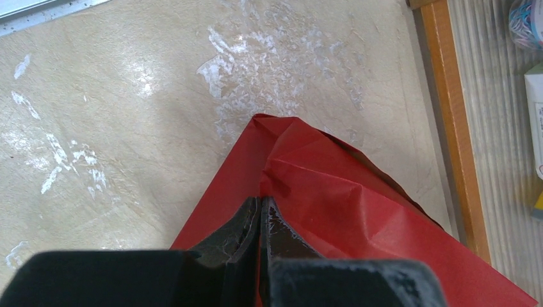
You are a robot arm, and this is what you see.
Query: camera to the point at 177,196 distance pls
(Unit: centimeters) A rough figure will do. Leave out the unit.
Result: 19
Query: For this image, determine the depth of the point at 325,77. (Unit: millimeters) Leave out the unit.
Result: 204
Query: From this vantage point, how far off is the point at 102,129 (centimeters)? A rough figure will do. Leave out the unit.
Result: 16
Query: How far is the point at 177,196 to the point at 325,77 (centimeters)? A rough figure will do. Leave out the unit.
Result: 14
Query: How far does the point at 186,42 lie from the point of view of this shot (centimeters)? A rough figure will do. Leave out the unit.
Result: 17
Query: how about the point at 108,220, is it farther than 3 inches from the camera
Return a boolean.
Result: True
